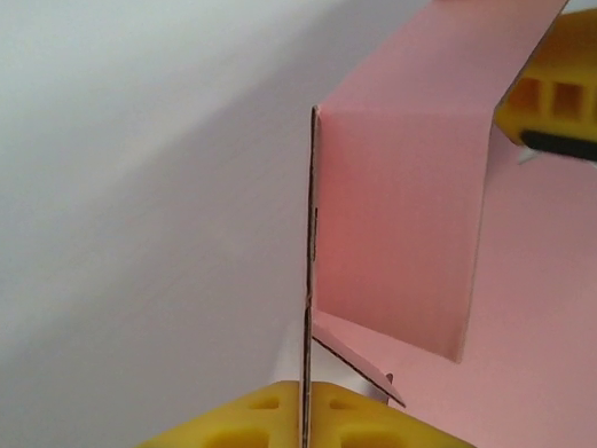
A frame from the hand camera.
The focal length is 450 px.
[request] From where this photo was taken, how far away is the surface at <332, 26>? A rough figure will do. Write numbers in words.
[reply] two hundred seventy-nine millimetres
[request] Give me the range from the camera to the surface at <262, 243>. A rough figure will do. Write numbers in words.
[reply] two hundred six millimetres
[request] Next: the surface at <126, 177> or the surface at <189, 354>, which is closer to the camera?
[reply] the surface at <189, 354>
